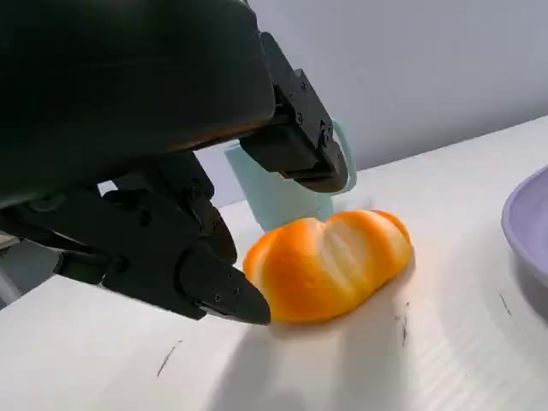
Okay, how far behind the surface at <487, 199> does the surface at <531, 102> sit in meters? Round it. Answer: 0.16 m
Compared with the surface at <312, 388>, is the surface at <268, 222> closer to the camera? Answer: nope
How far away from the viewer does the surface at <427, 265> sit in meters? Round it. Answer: 0.20 m
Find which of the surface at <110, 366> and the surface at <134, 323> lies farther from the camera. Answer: the surface at <134, 323>
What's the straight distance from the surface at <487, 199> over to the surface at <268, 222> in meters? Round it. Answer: 0.17 m
